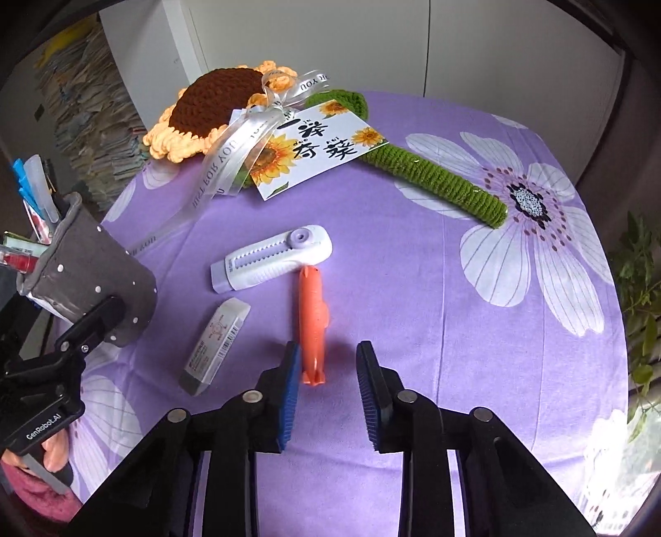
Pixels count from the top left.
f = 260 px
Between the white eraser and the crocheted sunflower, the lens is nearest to the white eraser.
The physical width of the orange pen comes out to 0.6in.
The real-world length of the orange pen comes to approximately 2.6in.
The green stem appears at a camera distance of 6.7in.
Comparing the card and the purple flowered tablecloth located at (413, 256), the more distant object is the card.
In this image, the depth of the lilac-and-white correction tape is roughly 5.9in.
